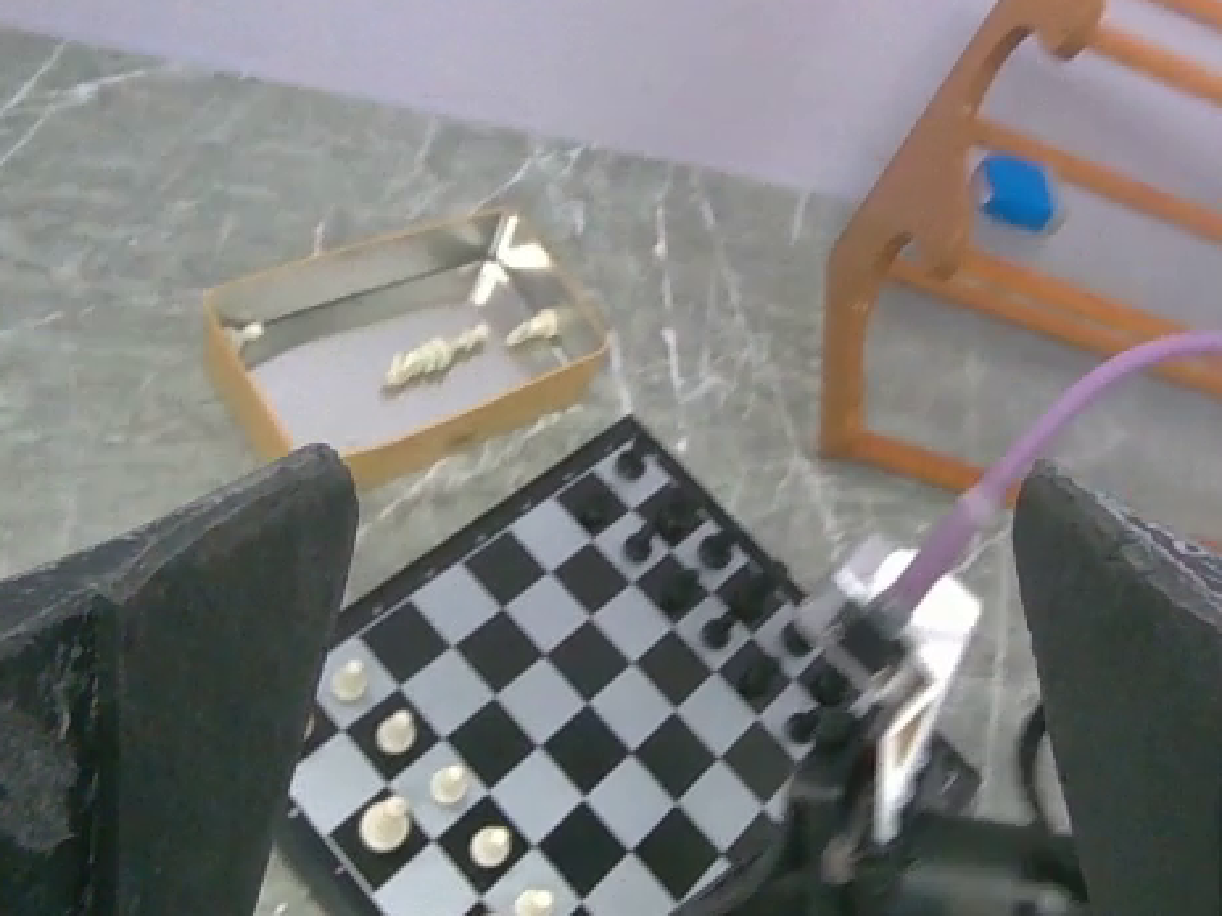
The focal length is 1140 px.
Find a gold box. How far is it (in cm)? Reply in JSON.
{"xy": [405, 444], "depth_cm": 57.9}
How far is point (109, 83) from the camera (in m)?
0.696
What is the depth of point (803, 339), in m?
0.784
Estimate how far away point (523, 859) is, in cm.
50.0
